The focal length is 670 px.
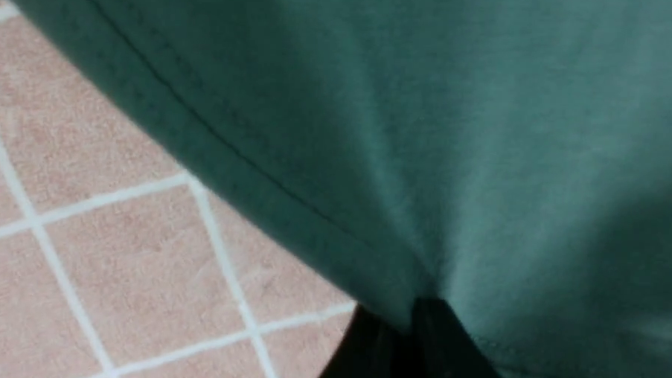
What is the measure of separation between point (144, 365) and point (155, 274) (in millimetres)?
30

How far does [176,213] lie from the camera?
177 mm

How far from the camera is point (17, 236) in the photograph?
179 millimetres

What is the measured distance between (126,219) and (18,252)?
1.16 inches

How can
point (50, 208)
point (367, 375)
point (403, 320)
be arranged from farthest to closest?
1. point (50, 208)
2. point (403, 320)
3. point (367, 375)

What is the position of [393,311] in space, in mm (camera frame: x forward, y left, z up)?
(110, -9, -20)

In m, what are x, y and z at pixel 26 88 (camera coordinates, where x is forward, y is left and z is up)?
(0.163, 0.072, 0.024)

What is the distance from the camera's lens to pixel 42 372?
197mm

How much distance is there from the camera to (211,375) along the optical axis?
0.20 meters

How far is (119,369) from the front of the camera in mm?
197

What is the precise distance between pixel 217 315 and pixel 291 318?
20 mm

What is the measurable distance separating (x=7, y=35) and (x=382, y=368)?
0.12m

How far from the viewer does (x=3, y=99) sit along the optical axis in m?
0.16

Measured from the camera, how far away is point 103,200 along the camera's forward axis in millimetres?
175

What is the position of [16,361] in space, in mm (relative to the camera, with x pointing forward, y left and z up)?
(195, 88, -48)

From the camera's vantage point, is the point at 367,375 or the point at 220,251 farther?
the point at 220,251

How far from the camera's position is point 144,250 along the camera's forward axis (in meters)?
0.18

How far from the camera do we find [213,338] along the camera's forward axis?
0.19m

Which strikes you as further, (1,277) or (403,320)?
(1,277)

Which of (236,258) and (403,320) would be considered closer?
(403,320)

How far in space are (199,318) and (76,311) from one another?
3.3 centimetres

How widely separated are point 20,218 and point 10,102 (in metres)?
0.03

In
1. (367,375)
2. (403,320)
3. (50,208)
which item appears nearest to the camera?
(367,375)
